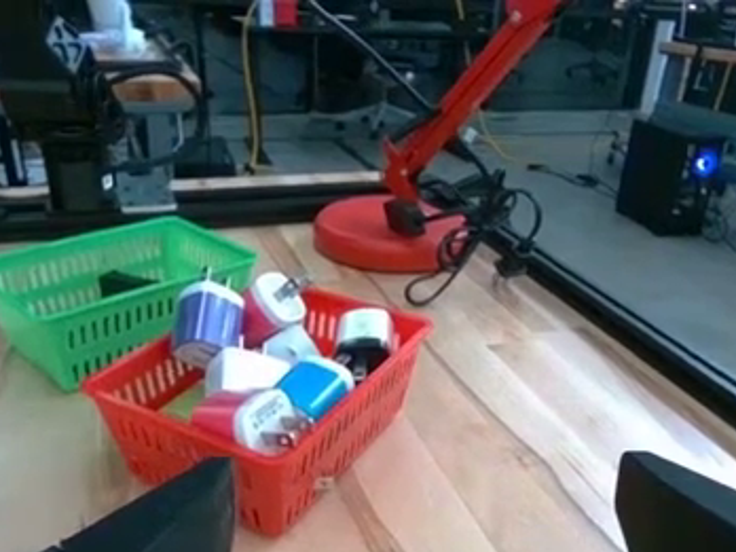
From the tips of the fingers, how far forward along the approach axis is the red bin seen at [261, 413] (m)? That'd be 0.163 m.
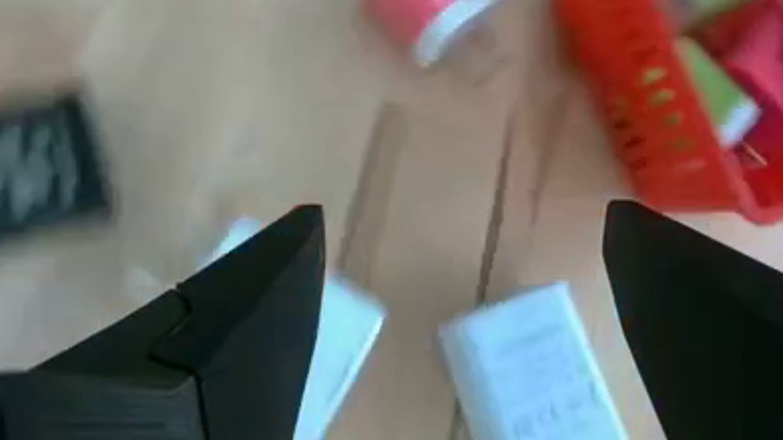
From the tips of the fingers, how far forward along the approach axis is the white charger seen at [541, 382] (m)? That'd be 0.042 m.
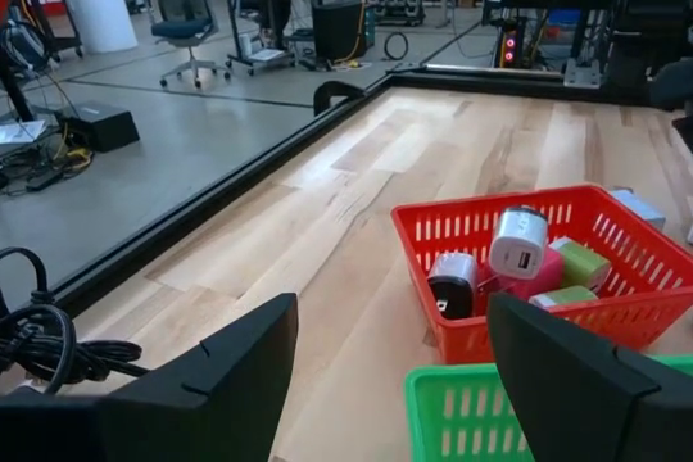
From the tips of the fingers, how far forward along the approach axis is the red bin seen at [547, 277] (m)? That'd be 0.140 m.
